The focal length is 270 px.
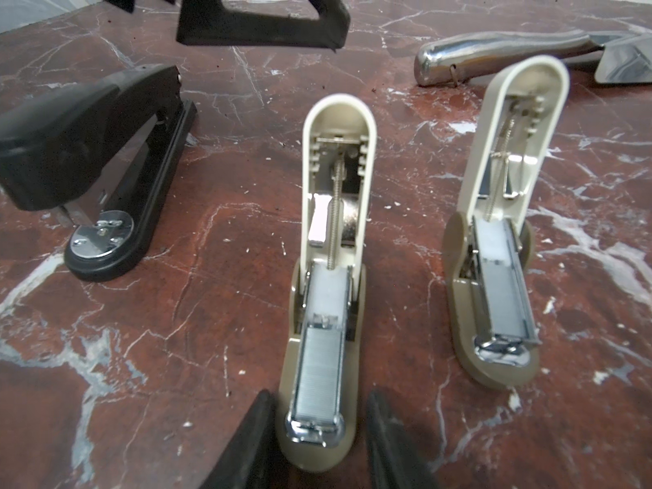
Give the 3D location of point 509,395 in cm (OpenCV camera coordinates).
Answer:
(6.7, 5.2, 10.3)

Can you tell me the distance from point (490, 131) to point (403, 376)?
0.093m

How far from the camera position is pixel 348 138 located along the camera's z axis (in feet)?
0.288

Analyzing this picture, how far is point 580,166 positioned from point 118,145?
0.264 metres

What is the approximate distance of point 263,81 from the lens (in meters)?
0.248

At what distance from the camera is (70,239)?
5.17 inches

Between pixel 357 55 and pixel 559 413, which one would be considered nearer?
pixel 559 413

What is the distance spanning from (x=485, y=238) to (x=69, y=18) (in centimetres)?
55.9

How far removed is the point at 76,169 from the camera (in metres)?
0.105

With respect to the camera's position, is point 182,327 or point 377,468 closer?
point 377,468

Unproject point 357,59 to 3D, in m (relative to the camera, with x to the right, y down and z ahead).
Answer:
(0.031, -0.171, 0.274)

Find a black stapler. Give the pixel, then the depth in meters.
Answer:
(79, 161), 0.105 meters

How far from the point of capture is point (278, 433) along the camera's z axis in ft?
0.293

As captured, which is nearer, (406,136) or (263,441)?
(263,441)

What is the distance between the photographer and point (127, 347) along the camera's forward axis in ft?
0.364

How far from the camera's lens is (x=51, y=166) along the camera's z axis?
9.6 cm

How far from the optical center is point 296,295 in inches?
4.04
